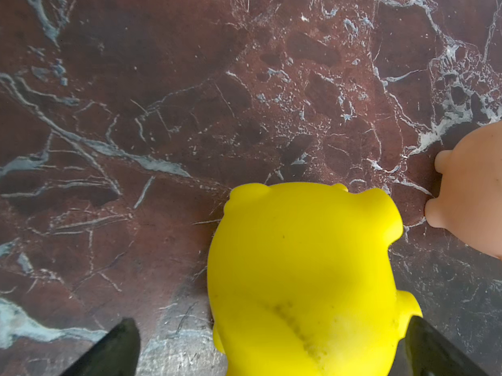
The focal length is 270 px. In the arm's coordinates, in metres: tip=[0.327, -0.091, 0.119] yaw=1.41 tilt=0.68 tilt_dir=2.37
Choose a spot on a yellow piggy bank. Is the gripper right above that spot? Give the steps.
Yellow piggy bank: pixel (303, 268)
Spot straight below the gripper: (243, 300)
Gap right in the image ≈ 0.022 m
Gap up in the image ≈ 0.014 m
Image right, in the arm's axes = (cos(yaw), sin(yaw)) = (cos(1.41), sin(1.41)) = (0.160, 0.987)
Image up, in the arm's axes = (-sin(yaw), cos(yaw)) = (-0.987, 0.160)
Move = gap right × image right + gap up × image up = 0.022 × (0.160, 0.987) + 0.014 × (-0.987, 0.160) = (-0.010, 0.024) m
Target = tip + move = (0.327, -0.091) + (-0.010, 0.024) = (0.317, -0.067) m
Length of the move = √((-0.010)² + 0.024²) = 0.026 m
Lined up (within 0.02 m)? 0.026 ≥ 0.02, so no
